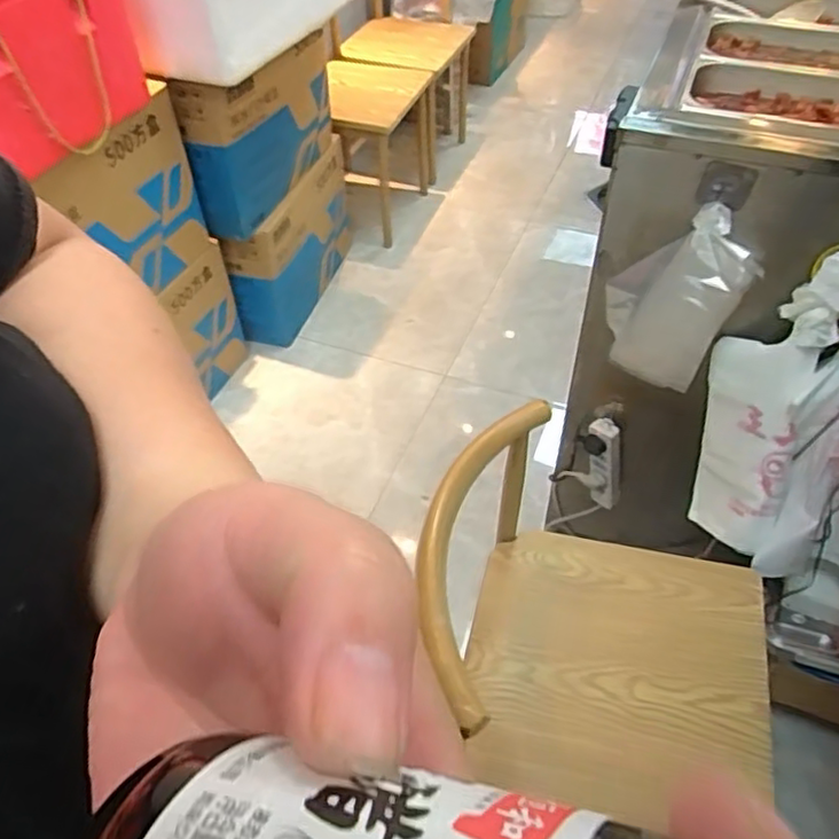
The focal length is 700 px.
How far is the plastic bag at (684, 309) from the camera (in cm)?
97.4
